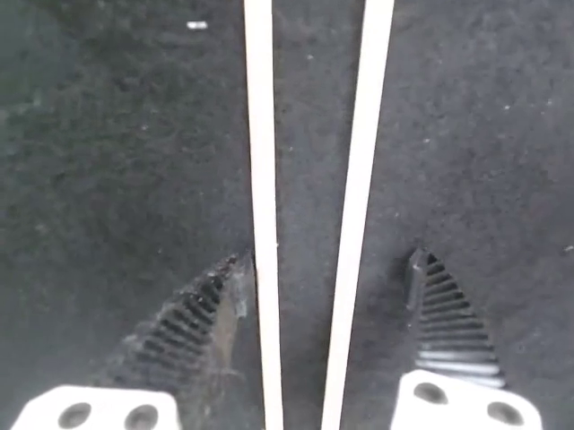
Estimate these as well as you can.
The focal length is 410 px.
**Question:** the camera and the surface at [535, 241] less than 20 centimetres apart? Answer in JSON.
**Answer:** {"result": true}

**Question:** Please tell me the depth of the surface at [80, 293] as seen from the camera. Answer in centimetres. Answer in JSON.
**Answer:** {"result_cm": 11.9}

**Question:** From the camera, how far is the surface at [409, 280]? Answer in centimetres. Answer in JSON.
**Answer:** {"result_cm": 10.9}

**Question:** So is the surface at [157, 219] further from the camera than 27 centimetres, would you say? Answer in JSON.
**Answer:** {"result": false}

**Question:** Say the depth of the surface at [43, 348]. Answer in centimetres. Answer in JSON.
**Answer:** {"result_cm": 12.6}

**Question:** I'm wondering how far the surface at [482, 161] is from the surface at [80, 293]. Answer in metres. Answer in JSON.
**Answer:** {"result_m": 0.119}

